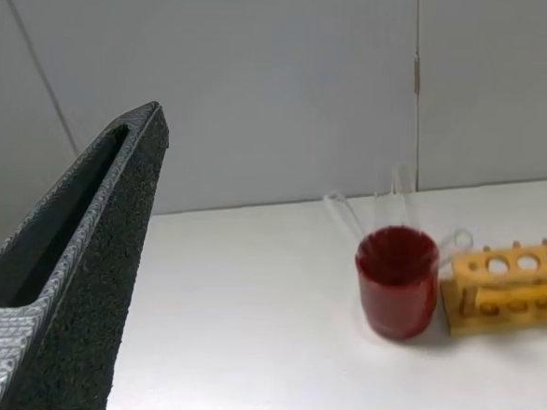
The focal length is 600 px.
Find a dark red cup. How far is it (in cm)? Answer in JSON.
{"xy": [396, 251], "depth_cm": 62.0}
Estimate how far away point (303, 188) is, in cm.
77.2
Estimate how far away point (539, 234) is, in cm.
70.7
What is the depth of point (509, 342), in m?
0.597
